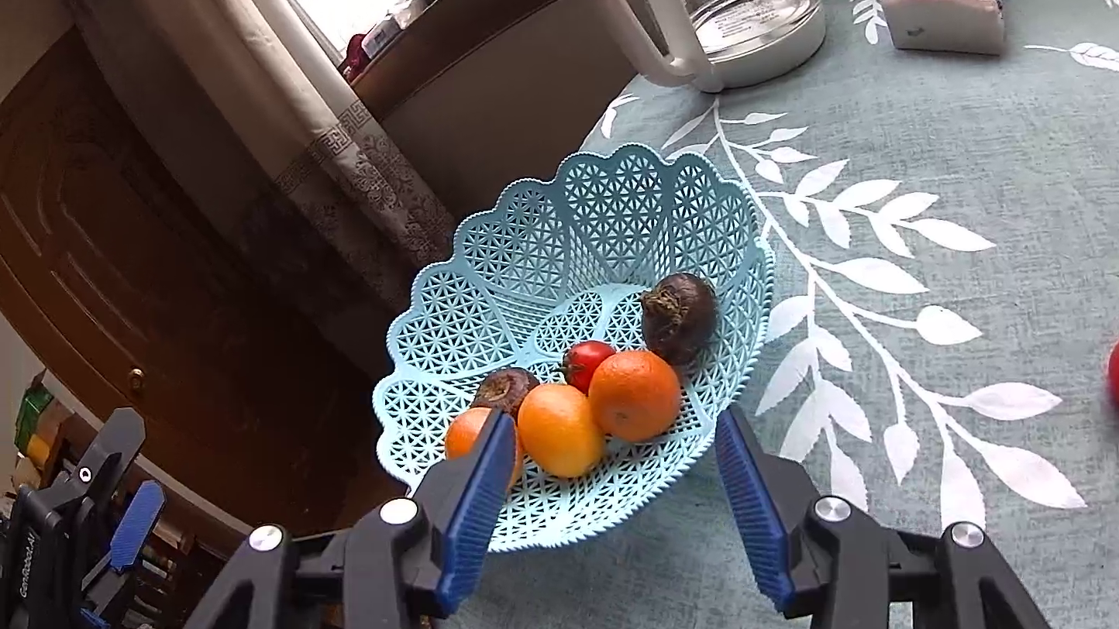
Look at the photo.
I want to know how far the basket is from the camera. No need to be exact.
=> 30 cm.
For this photo, is the orange at 635,387 or the red tomato at 579,366 closer to the camera?
=> The orange.
What would you say the width of the orange at 635,387 is? No need to be exact.
=> 4 cm.
